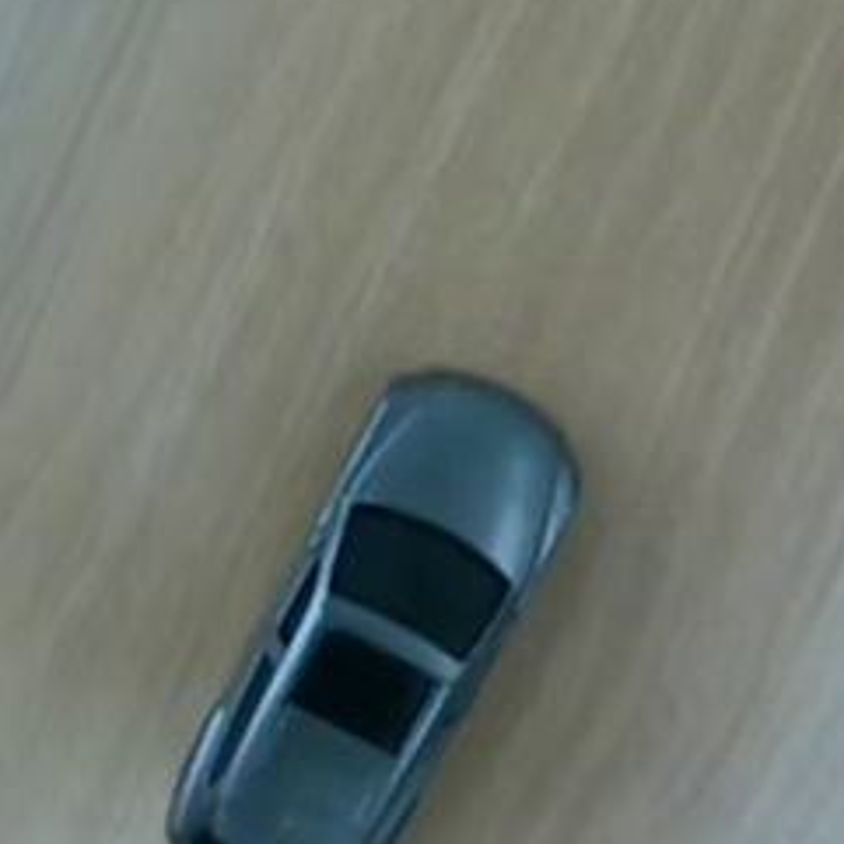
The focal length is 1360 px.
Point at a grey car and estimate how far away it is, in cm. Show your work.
Position in the image: (372, 653)
Edge pixels: (282, 593), (473, 696)
Size in pixels = √((473 − 282)² + (696 − 593)²) = 217 px
True size ≈ 2.5 cm
Depth = focal length × true size / size in pixels = 1360 × 2.5 / 217 = 15.7 cm
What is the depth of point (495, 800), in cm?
17.7
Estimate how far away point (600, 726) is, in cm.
17.6
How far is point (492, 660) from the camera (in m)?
0.16
